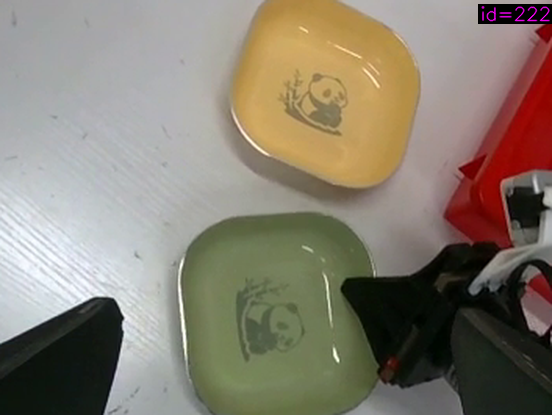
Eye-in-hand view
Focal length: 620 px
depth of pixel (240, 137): 0.469 m
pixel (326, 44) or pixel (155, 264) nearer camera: pixel (155, 264)
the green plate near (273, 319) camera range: 0.443 m
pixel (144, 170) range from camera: 0.441 m
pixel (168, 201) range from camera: 0.441 m
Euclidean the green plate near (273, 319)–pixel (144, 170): 0.140 m
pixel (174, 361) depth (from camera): 0.417 m
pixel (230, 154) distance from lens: 0.463 m
